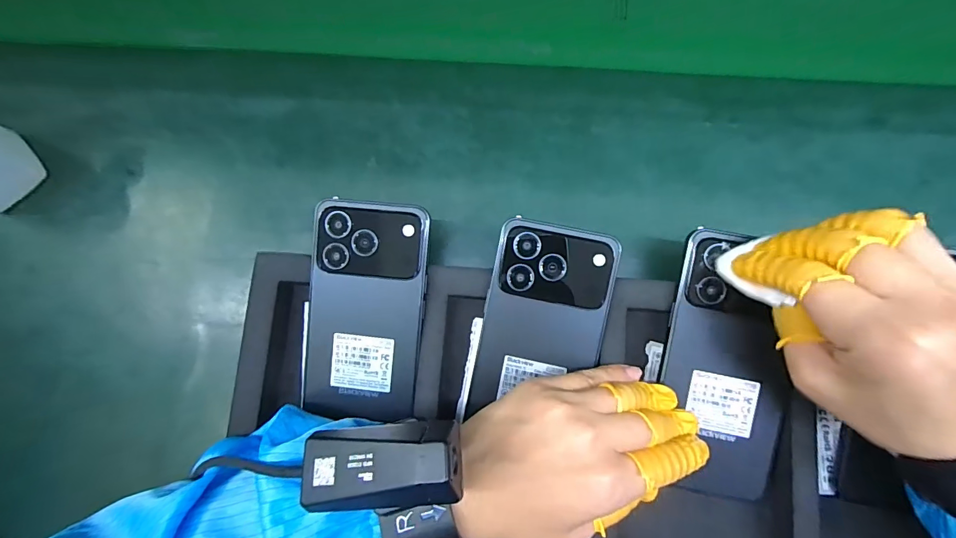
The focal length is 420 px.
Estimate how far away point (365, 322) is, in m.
0.268
